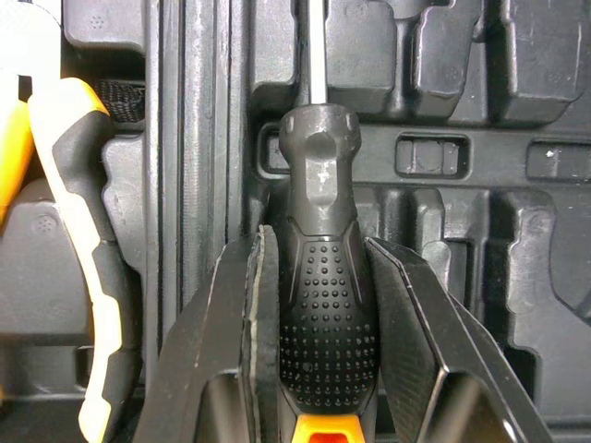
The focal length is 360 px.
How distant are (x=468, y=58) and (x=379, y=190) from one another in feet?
0.150

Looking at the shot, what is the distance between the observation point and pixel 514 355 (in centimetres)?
11.3

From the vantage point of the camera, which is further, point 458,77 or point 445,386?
point 458,77

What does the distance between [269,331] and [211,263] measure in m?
0.042

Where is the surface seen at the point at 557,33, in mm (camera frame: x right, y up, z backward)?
(75, 54, -103)

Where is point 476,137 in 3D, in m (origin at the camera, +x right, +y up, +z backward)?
(0.058, 0.027, -0.116)

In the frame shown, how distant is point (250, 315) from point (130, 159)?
62 mm

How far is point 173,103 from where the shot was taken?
0.310 ft

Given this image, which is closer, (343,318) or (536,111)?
(343,318)

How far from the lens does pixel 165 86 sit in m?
0.094

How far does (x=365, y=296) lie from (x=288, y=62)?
6.4 centimetres

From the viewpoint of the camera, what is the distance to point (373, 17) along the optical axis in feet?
0.326

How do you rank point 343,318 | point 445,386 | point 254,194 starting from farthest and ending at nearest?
point 254,194 > point 343,318 > point 445,386

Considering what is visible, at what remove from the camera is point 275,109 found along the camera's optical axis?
0.348ft

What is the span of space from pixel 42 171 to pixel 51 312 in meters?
0.041

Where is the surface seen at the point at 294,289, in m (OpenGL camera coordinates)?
(-0.001, -0.015, -0.078)

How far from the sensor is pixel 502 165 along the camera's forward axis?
0.382 ft

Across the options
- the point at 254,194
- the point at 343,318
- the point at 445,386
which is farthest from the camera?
the point at 254,194

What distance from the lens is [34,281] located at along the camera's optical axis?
0.099m

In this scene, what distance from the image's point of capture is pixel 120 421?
100 mm

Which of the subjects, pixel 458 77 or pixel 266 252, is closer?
pixel 266 252

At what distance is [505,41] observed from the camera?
4.11 inches
